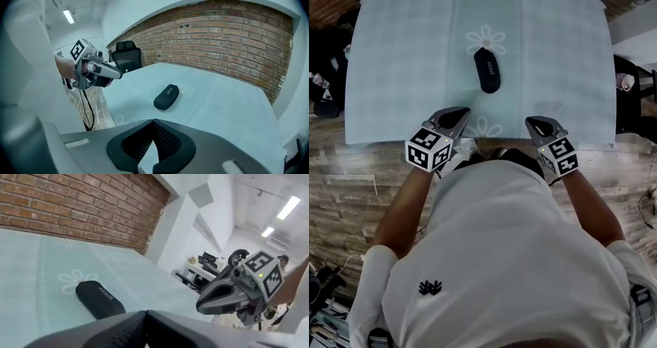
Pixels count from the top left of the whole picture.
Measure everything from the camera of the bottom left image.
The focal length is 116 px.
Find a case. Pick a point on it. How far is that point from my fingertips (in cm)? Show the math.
Where the fingertips would meet: at (149, 308), depth ≈ 11.0 cm
Case: at (99, 299), depth ≈ 25.3 cm
Ahead = object depth - fingertip depth = 25.3 - 11.0 = 14.3 cm
Right of the fingertips ≈ -10.4 cm
Down from the fingertips ≈ 5.1 cm
Straight-line distance = √(ahead² + right² + down²) = √(14.3² + (-10.4)² + 5.1²) = 18.4 cm
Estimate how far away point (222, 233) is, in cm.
312.0
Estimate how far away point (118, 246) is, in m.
1.02
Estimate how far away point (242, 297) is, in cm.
17.7
